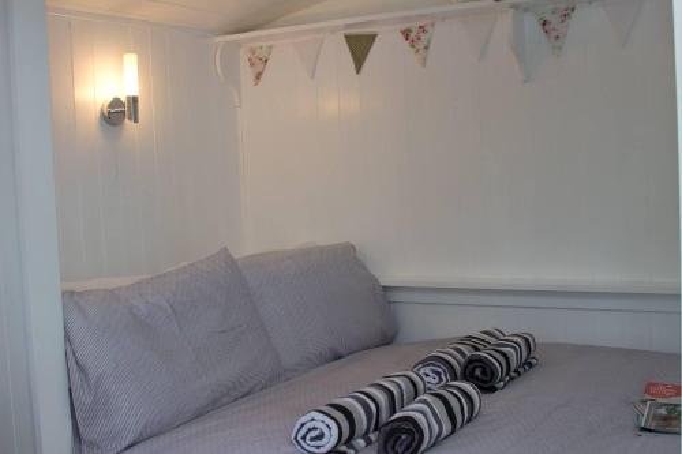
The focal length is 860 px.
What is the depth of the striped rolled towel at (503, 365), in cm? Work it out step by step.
Edge pixels: (464, 379), (535, 340)
Physical size ~ 20.5 cm
Size in the image = sqrt((535 - 464)**2 + (379 - 340)**2) = 81 px
Depth = focal length * physical size / size in the image = 860 * 20.5 / 81 = 217.7 cm
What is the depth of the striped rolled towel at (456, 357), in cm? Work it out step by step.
Edge pixels: (421, 376), (504, 334)
Physical size ~ 23.2 cm
Size in the image = sqrt((504 - 421)**2 + (376 - 334)**2) = 93 px
Depth = focal length * physical size / size in the image = 860 * 23.2 / 93 = 214.5 cm
